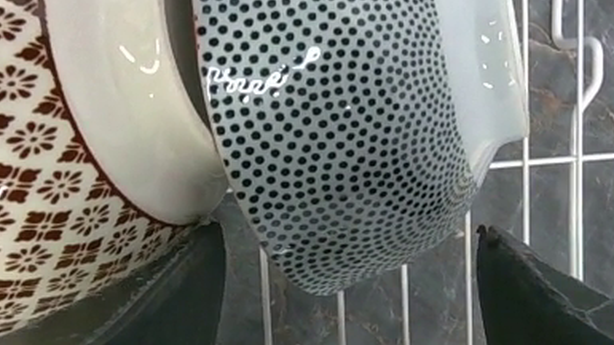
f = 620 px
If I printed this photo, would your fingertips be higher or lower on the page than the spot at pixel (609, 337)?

higher

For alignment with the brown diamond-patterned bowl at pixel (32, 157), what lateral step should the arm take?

left by 2.1 inches

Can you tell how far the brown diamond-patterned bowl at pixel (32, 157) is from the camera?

about 4.1 inches

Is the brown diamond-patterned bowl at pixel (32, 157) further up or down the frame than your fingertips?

up

